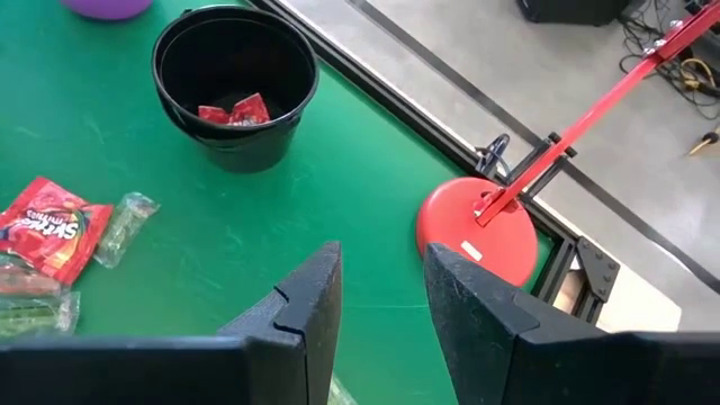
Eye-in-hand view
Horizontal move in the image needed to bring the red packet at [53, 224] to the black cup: right.
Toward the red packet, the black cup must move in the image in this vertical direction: down.
